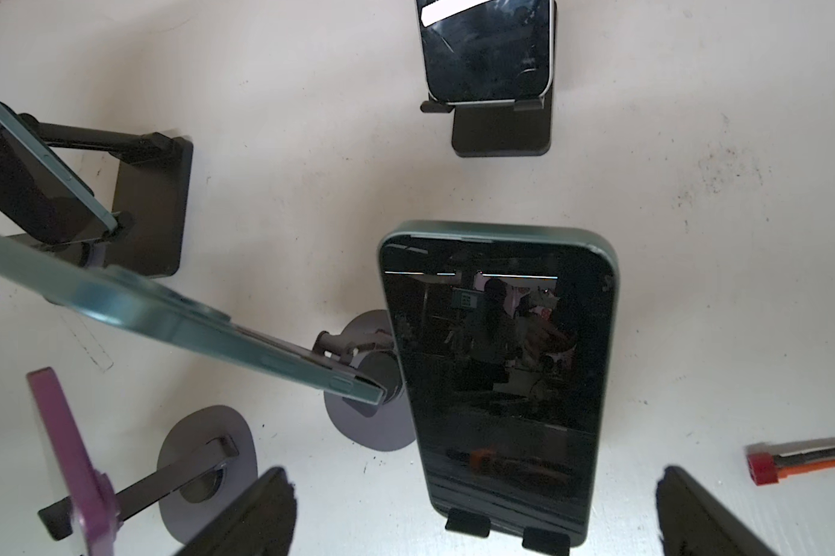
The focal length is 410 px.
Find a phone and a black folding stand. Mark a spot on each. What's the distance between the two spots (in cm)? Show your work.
Phone: pixel (499, 296), depth ~ 12.7 cm
Black folding stand: pixel (150, 201), depth ~ 35.5 cm
Difference across the image ~ 29.6 cm
Depth difference = 35.5 - 12.7 = 22.8 cm
Distance = sqrt(difference across the image**2 + depth difference**2) = sqrt(29.6**2 + 22.8**2) = 37.4 cm
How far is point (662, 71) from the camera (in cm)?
28.3
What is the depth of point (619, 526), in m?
0.23
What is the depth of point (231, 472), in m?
0.29
